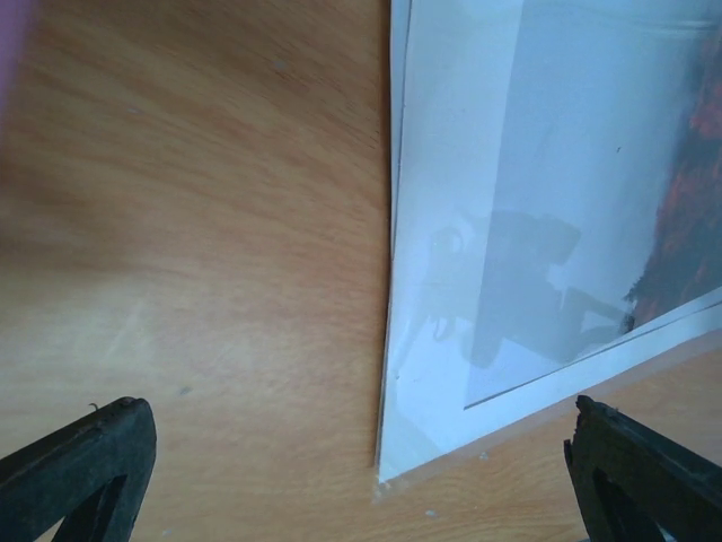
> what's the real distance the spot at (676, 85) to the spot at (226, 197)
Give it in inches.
9.6in
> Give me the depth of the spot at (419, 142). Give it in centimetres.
16.4cm
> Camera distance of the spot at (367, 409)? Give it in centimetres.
19.8cm
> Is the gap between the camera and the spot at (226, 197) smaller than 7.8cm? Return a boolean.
false
